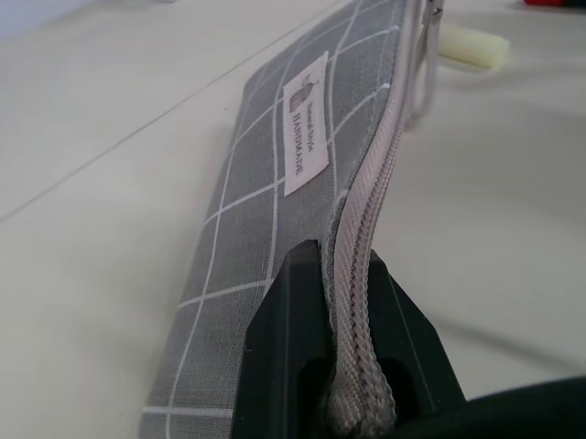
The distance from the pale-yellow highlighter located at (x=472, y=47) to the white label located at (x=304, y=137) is 197 millimeters.
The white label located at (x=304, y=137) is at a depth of 131 millimeters.
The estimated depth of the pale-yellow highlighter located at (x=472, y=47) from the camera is 254 millimeters.
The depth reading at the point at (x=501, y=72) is 229 millimeters.
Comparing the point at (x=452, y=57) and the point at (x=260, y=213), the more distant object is the point at (x=452, y=57).
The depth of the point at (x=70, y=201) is 218 millimeters.
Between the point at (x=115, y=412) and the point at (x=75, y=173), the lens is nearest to the point at (x=115, y=412).
